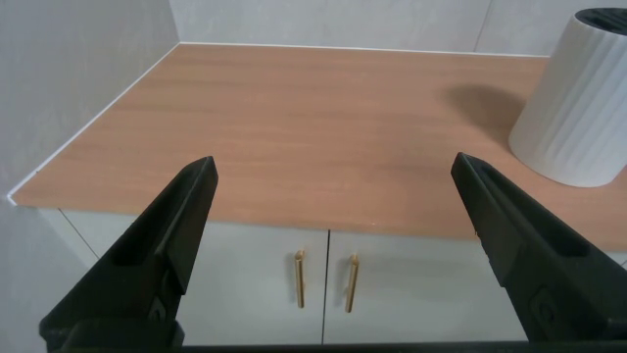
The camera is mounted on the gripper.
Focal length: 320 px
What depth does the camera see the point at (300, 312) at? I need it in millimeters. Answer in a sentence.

Measured from the camera, the point at (300, 312) is 616 millimeters away.

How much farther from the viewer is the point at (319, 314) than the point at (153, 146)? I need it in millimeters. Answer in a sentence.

The depth gap between the point at (153, 146) and the farther point at (319, 314) is 125 millimeters.

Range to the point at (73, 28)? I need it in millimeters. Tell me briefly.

The depth of the point at (73, 28) is 506 millimeters.

